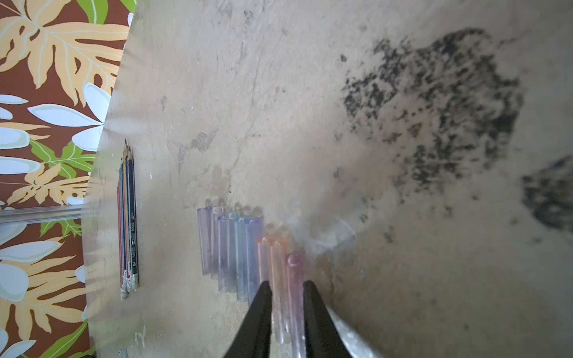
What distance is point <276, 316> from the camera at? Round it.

About 4 inches

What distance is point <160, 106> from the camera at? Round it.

About 9 inches

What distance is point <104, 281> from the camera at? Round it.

About 17 inches

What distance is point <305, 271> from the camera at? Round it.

About 4 inches

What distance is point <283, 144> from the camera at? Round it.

About 4 inches

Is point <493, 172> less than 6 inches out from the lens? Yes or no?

Yes

